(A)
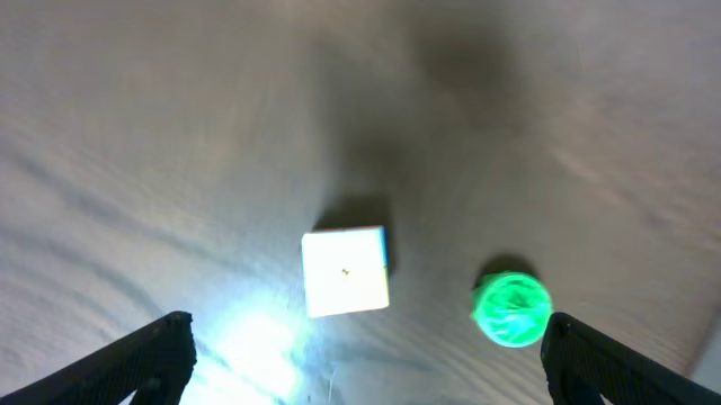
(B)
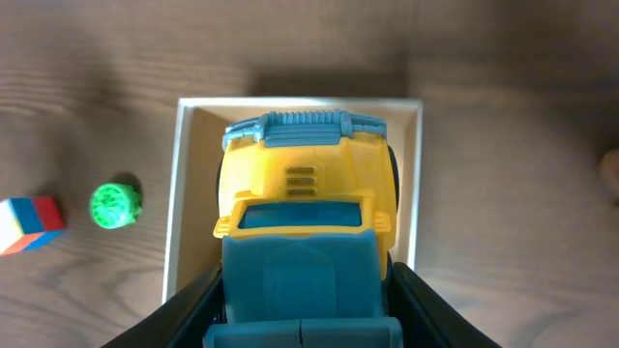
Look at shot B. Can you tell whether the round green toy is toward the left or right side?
left

